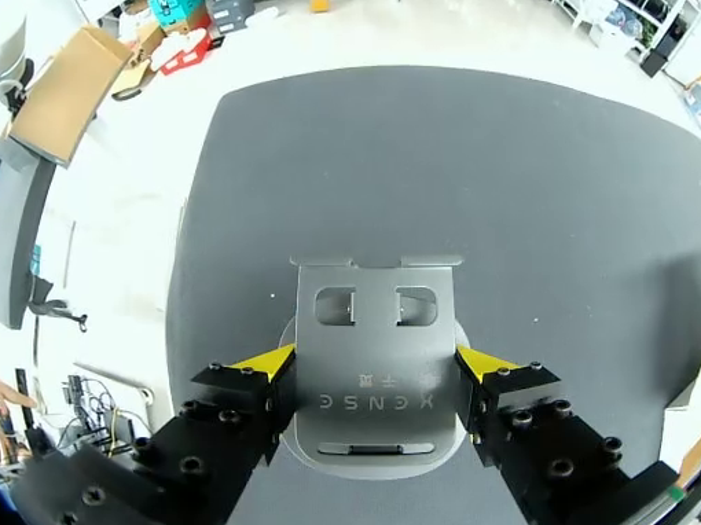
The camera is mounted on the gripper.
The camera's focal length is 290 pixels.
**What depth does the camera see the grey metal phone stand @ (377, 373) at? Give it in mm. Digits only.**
98

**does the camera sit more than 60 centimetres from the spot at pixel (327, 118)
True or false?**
False

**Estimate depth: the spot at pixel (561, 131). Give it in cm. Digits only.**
24

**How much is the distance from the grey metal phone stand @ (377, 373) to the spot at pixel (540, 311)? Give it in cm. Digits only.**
18

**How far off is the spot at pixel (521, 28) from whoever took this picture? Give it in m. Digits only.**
1.32

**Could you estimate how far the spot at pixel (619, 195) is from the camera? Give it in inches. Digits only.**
9

